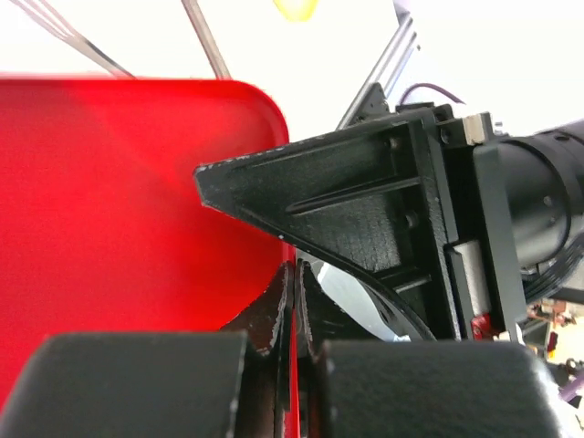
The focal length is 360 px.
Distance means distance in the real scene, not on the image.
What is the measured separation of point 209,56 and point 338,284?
374mm

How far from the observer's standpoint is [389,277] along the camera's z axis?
13.3 cm

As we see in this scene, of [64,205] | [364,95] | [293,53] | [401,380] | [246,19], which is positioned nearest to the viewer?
[401,380]

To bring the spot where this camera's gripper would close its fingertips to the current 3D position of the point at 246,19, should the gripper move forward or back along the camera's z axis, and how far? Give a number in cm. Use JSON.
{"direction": "forward", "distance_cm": 24.4}

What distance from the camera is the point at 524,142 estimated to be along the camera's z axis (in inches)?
5.90

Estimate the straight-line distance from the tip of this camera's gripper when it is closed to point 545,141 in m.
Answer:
0.12

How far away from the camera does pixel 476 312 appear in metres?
0.13

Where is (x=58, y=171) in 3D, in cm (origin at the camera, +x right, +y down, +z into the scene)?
(-9.4, -1.9, 14.0)

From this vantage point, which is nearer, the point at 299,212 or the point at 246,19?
the point at 299,212

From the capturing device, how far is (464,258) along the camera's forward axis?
0.416 ft

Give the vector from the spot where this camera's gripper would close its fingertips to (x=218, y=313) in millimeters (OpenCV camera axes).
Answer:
(-33, 22, 6)

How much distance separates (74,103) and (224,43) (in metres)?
0.28

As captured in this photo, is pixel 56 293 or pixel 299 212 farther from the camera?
pixel 56 293

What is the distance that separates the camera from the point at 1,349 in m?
0.15

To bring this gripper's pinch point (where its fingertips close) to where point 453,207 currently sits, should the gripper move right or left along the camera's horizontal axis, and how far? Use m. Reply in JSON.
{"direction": "right", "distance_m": 0.061}

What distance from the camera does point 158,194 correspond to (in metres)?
0.15

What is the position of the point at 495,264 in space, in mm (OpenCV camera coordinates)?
(70, 16, 126)

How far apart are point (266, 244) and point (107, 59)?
239mm

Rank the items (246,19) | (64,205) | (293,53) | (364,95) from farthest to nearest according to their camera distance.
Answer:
(364,95) → (293,53) → (246,19) → (64,205)

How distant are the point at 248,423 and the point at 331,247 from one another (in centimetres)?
8.5

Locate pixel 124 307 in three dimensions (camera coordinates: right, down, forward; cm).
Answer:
(-7.3, 3.7, 15.1)

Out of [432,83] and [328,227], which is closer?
[328,227]

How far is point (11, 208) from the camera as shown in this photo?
0.14m

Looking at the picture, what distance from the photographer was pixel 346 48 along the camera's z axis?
0.55 metres

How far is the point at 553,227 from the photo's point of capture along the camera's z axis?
141mm

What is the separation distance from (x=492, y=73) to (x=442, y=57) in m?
0.10

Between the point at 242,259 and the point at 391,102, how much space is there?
0.61 metres
